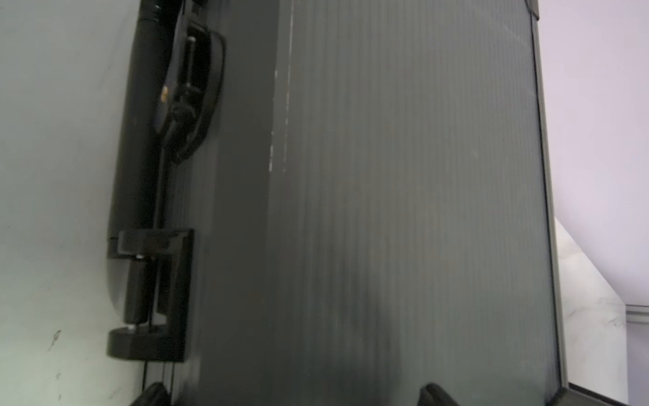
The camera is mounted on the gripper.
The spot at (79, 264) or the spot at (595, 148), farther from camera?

the spot at (595, 148)

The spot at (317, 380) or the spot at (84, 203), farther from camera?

the spot at (84, 203)

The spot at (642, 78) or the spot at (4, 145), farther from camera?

the spot at (642, 78)

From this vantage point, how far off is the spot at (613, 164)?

0.418 m

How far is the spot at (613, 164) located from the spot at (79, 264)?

0.545 m

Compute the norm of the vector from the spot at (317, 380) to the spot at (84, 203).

0.124 m

